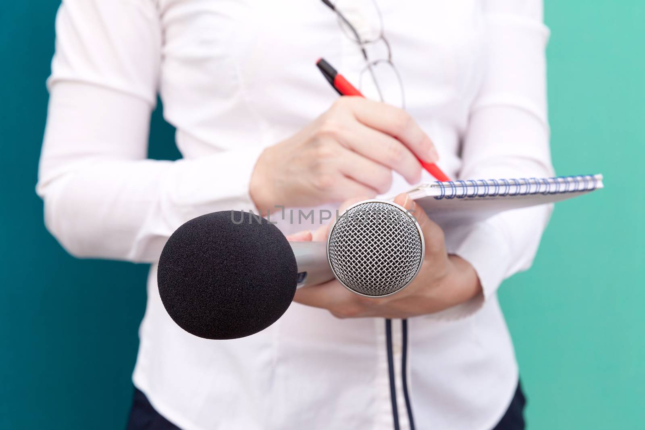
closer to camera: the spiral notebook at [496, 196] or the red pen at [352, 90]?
The spiral notebook
